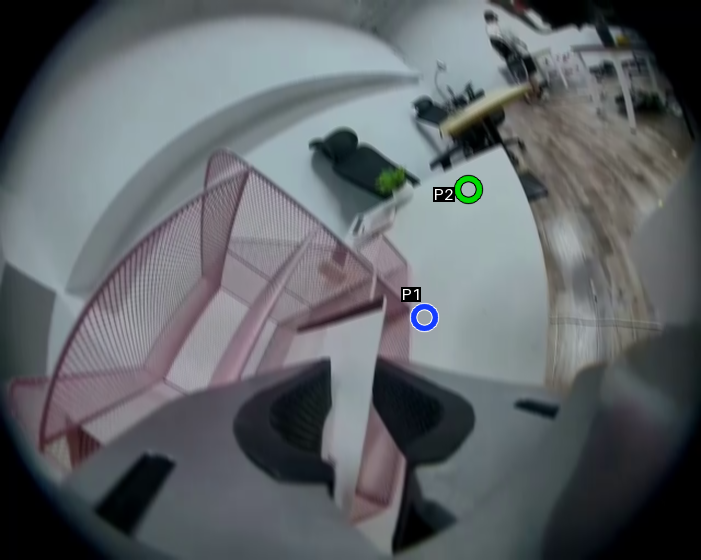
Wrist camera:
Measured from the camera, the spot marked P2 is 0.278 meters away.
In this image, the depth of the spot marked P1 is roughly 0.209 meters.
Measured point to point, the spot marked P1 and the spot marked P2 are 0.286 meters apart.
